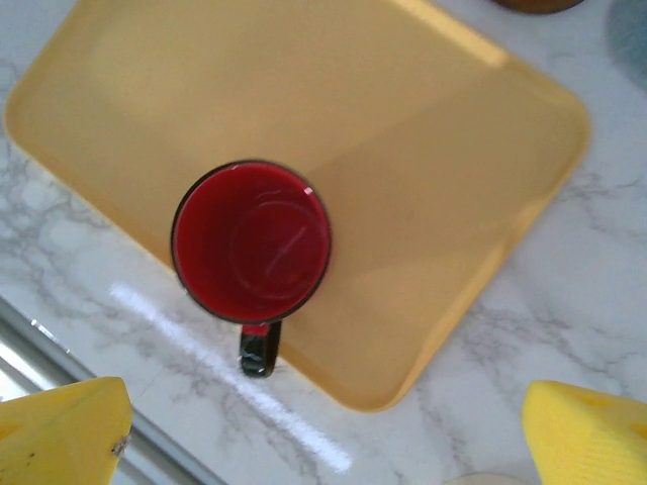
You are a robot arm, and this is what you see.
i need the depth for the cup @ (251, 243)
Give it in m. 0.291 meters
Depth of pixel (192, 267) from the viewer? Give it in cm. 22.7 centimeters
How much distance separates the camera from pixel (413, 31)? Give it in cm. 29.5 centimeters
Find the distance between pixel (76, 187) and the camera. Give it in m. 0.310 meters
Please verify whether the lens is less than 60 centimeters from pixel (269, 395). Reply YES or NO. YES
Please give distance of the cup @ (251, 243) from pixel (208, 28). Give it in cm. 17.5 centimeters
